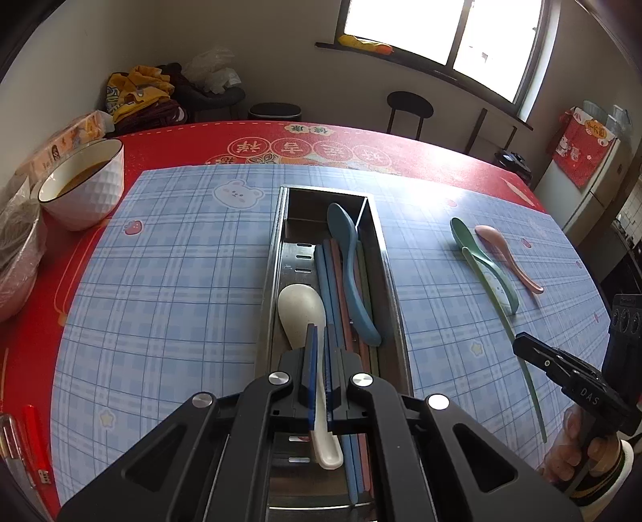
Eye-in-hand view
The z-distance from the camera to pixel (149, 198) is 26.0 centimeters.
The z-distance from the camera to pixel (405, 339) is 15.3 centimeters.
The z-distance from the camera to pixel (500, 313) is 22.7 centimeters.
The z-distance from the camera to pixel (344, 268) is 21.3 centimeters.
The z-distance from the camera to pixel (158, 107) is 47.9 centimeters.
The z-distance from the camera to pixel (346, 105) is 102.6 centimeters.
